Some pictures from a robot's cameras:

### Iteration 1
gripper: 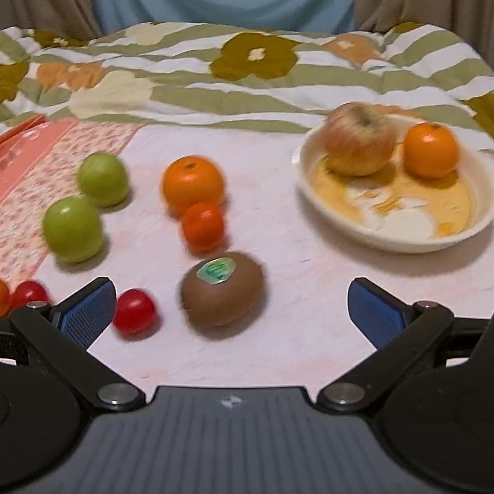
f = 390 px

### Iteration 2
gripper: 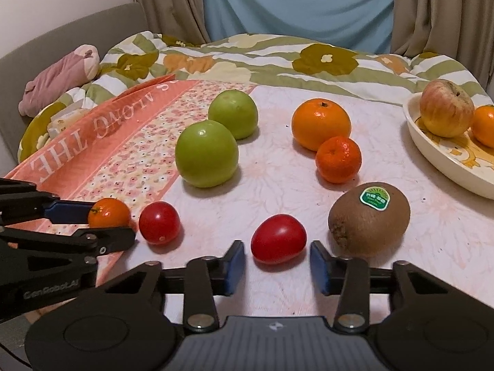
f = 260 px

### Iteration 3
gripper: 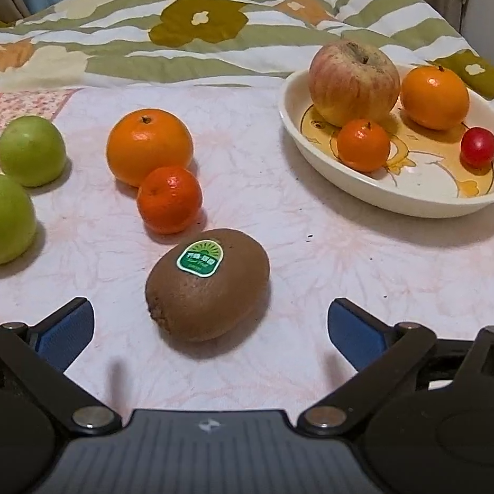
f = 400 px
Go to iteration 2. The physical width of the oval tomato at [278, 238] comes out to 4 cm.
